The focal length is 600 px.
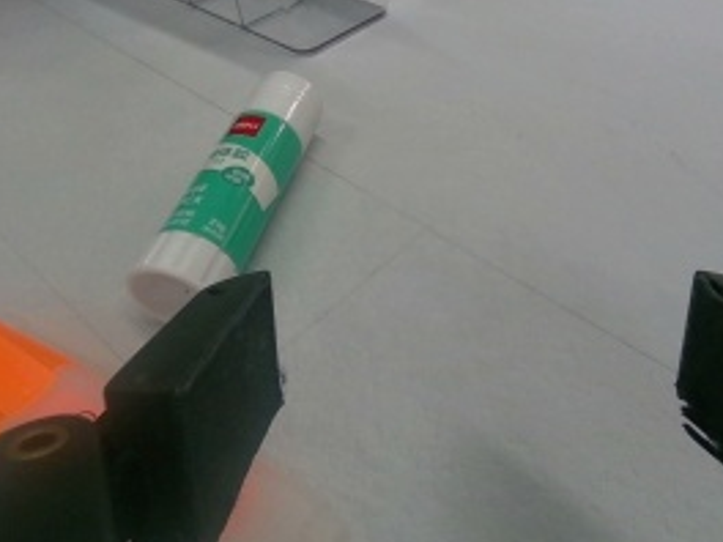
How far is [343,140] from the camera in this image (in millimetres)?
228

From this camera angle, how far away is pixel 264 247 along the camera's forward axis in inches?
7.61

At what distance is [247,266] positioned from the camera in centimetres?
18.8

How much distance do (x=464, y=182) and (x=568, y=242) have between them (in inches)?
1.71

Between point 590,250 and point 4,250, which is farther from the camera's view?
point 4,250

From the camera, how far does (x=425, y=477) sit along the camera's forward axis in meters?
0.138

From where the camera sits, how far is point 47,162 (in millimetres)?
233

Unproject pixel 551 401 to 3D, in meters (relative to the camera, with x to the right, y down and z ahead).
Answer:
(0.049, 0.033, 0.148)

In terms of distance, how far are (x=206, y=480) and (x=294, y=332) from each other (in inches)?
3.84

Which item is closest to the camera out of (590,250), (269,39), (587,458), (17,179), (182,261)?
(587,458)

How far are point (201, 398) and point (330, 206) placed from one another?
0.451ft

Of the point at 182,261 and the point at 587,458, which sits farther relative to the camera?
the point at 182,261

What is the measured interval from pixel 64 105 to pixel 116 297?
0.384 ft

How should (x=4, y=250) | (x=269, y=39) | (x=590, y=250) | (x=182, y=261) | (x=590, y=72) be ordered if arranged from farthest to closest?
(x=269, y=39) > (x=590, y=72) > (x=4, y=250) > (x=590, y=250) > (x=182, y=261)

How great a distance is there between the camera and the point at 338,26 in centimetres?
28.9

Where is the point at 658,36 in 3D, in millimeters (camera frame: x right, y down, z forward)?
(139, -109, 264)

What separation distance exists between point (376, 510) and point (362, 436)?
0.019 metres

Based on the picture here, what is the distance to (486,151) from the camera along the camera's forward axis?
217 millimetres

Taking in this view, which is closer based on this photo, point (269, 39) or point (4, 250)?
point (4, 250)

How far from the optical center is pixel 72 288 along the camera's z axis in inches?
7.44

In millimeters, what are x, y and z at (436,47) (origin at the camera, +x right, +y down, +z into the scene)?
(35, -102, 270)

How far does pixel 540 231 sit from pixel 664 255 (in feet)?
0.127

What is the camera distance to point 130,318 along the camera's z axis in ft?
0.587
